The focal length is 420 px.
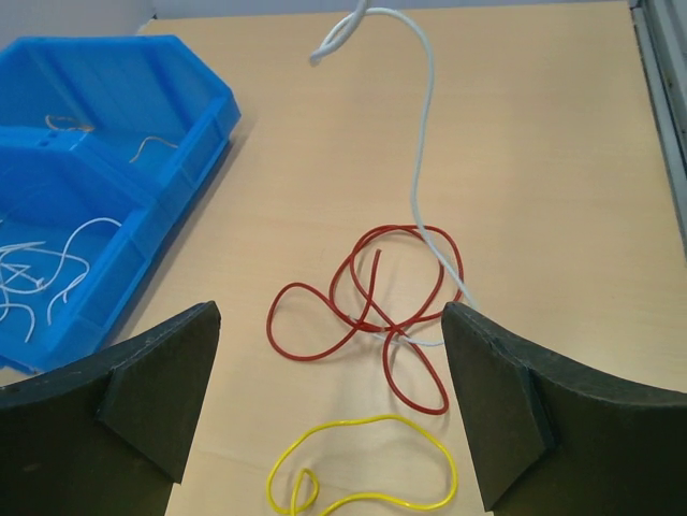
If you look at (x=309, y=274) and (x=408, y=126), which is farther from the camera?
(x=408, y=126)

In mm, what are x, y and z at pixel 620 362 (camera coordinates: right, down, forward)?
(180, 65, 272)

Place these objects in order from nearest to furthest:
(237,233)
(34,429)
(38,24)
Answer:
1. (34,429)
2. (237,233)
3. (38,24)

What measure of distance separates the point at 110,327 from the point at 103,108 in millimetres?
302

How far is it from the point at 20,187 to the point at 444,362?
15.60 inches

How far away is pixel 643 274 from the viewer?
305 millimetres

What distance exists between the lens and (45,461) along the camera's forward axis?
65 mm

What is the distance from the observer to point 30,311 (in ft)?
1.185

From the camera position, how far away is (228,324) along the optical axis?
0.331m

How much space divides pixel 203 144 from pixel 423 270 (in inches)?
9.39

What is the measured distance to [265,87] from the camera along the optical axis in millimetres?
519

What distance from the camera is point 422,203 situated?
1.227 feet

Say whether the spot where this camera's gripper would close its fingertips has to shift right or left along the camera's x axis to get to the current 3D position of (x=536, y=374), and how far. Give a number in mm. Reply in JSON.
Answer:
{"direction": "right", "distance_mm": 43}

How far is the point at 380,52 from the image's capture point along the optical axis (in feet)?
1.726

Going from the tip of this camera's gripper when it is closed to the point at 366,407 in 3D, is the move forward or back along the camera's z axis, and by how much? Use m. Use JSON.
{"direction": "forward", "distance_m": 0.129}

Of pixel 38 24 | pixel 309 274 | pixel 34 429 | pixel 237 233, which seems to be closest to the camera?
pixel 34 429

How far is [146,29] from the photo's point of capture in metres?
0.682

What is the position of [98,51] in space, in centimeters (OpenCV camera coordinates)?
(-25.2, -21.6, 42.1)

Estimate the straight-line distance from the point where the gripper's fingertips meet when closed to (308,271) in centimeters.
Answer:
20.2

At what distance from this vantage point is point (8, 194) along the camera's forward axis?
1.288 ft

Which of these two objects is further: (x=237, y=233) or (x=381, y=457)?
(x=237, y=233)

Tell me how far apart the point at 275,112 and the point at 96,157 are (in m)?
0.221

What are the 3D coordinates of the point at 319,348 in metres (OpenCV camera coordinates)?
(-0.020, 0.062, 0.308)

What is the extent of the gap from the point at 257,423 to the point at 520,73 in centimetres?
44.3

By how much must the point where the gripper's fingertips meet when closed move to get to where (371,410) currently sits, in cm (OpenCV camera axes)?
(2.3, 8.0, 12.8)

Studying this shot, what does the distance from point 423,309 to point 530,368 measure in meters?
0.230

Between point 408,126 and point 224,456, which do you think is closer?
point 224,456
